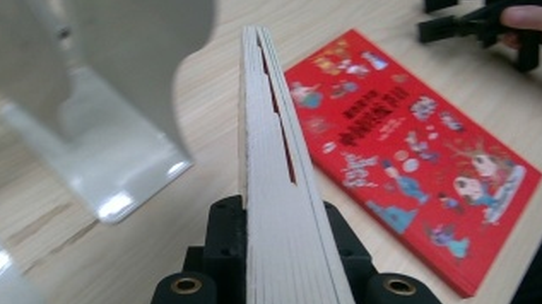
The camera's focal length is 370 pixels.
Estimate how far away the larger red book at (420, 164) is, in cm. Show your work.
Real span ≈ 24.2 cm
Endpoints: (303, 61), (506, 239)
Apparent span = sqrt((506 - 303)^2 + (239 - 61)^2) = 270 px
Distance = focal length * real span / apparent span = 370 * 24.2 / 270 = 33.2 cm
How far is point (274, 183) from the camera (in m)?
0.092
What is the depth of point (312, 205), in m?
0.085
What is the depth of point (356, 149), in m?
0.326
